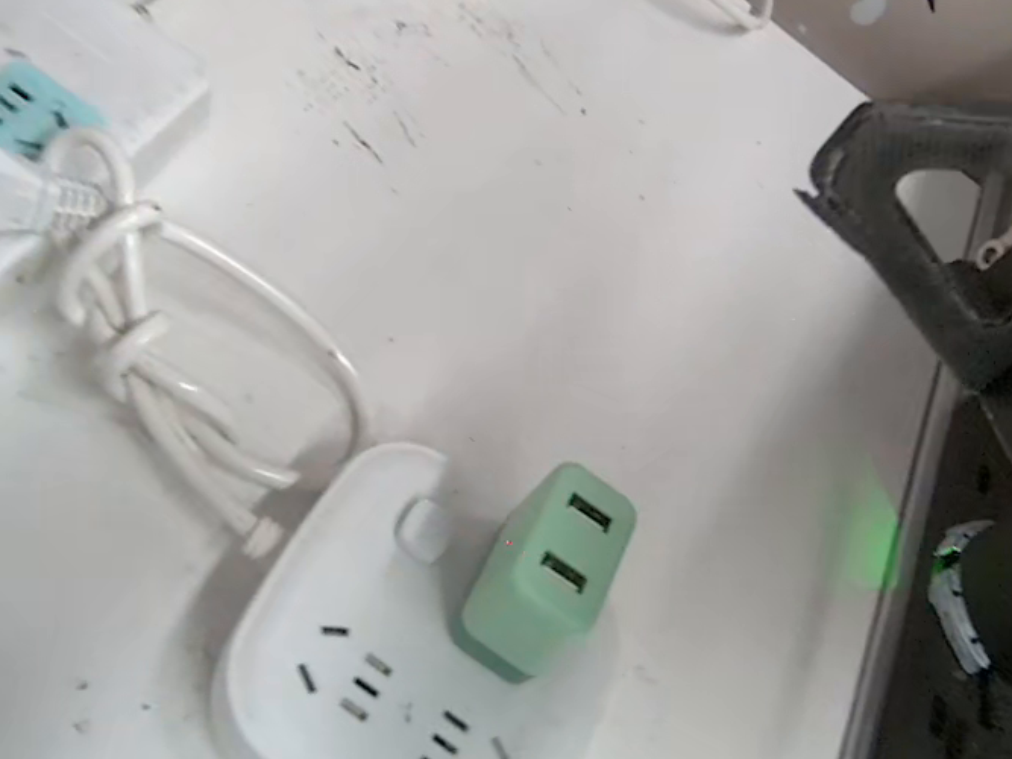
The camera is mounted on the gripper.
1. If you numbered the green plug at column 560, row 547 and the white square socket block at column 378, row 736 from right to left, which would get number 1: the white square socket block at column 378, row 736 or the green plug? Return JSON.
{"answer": "the green plug"}
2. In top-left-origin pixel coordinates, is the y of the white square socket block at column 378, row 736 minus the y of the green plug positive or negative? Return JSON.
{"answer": "positive"}
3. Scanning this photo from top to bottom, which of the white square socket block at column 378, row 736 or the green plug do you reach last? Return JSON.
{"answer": "the white square socket block"}
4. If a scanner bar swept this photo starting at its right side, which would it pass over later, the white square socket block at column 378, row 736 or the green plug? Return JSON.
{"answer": "the white square socket block"}
